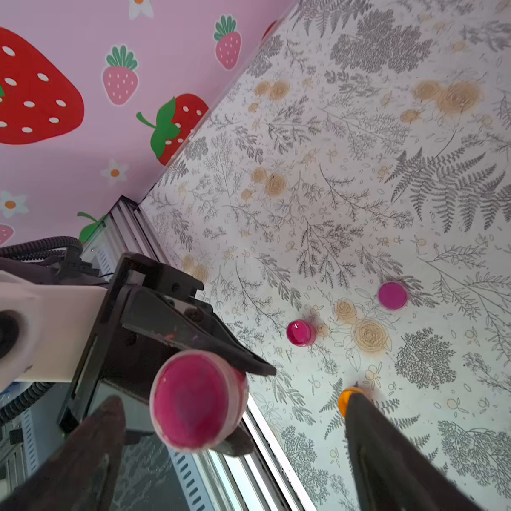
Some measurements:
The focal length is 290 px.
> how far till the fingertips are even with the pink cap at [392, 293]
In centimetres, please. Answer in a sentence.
In the pointing direction, the distance still to close between the jaws and the pink cap at [392, 293] is 22.9 centimetres.
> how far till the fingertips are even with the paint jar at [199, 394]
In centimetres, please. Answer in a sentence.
In the pointing direction, the distance still to close between the jaws and the paint jar at [199, 394] is 0.9 centimetres.
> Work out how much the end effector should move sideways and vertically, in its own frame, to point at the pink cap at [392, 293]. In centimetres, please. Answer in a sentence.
The alignment correction needed for the pink cap at [392, 293] in the end effector's frame is 19.2 centimetres to the right and 11.1 centimetres down.
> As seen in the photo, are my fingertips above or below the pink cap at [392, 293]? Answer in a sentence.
In the photo, the fingertips are below the pink cap at [392, 293].
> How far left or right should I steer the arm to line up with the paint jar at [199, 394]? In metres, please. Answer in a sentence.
The off-center distance of the paint jar at [199, 394] from the gripper centerline is 0.013 metres to the left.
